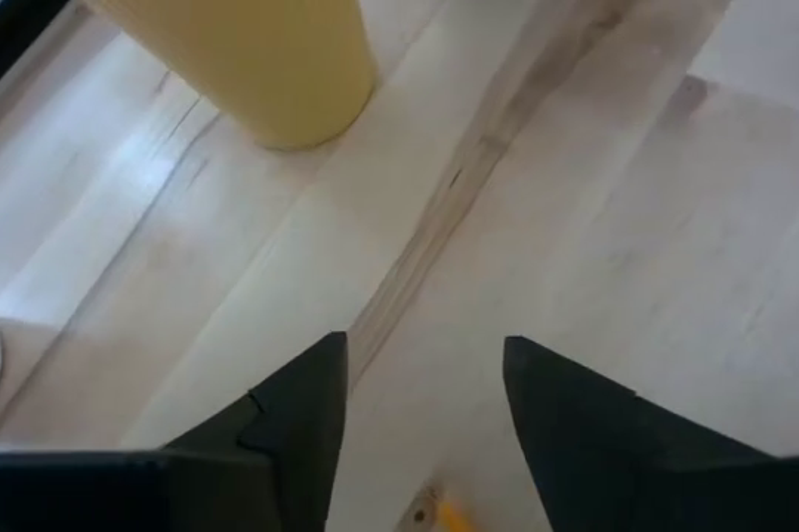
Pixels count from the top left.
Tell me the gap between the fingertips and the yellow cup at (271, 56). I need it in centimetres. 8.8 centimetres.
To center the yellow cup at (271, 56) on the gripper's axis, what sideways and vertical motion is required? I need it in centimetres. Left: 4.0 centimetres, then up: 6.5 centimetres.
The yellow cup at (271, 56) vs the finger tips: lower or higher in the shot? Higher.
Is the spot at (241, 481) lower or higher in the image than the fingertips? Lower.
